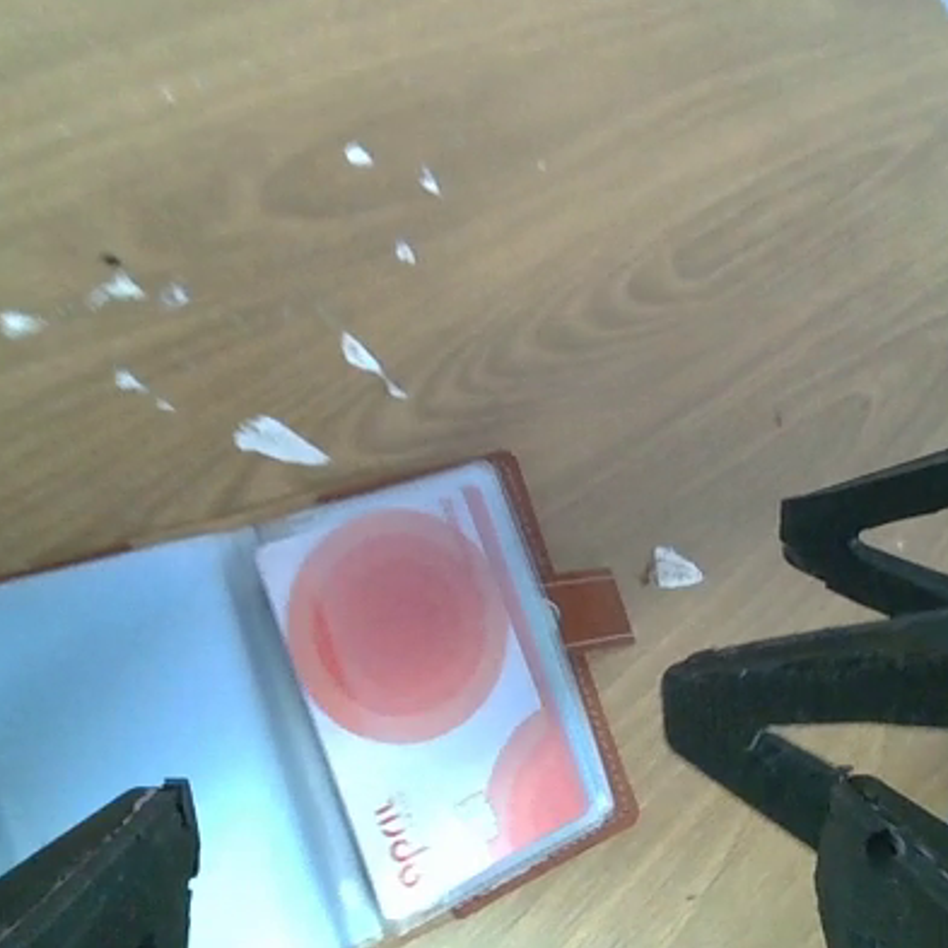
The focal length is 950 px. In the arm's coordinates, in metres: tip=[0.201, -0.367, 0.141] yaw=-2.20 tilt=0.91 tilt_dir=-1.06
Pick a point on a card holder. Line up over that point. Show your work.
Card holder: pixel (348, 797)
Where the gripper would land: (233, 853)
Error right in the image ≈ 0.023 m
Error up in the image ≈ 0.012 m
Image right, in the arm's axes = (cos(yaw), sin(yaw)) = (cos(-2.20), sin(-2.20)) = (-0.589, -0.808)
Image up, in the arm's axes = (-sin(yaw), cos(yaw)) = (0.808, -0.589)
Move = error right * image right + error up * image up = 0.023 * (-0.589, -0.808) + 0.012 * (0.808, -0.589) = (-0.004, -0.026) m
Goal = tip + move = (0.201, -0.367) + (-0.004, -0.026) = (0.197, -0.393) m
Distance to move = sqrt((-0.004)^2 + (-0.026)^2) = 0.026 m
Lined up before the move (within 0.02 m)? 0.026 >= 0.02, so no
